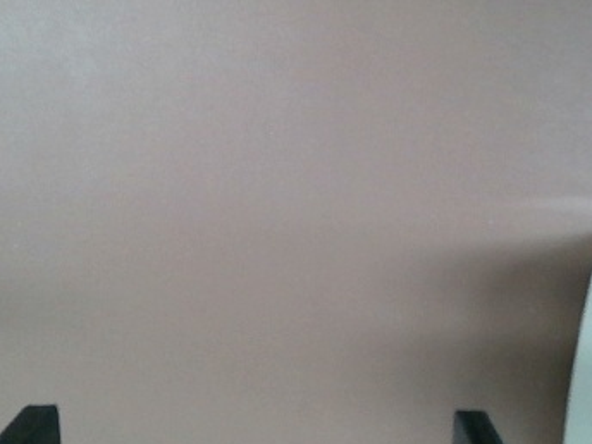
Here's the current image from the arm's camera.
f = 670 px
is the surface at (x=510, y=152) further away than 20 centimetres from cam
Yes.
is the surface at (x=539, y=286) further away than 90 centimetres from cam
No.
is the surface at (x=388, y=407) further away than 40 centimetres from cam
Yes.
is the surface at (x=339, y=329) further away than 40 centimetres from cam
Yes.
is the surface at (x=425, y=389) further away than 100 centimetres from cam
No.
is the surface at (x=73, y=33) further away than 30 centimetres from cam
Yes.
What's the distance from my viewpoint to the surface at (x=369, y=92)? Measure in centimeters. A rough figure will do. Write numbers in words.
Forty-nine centimetres.
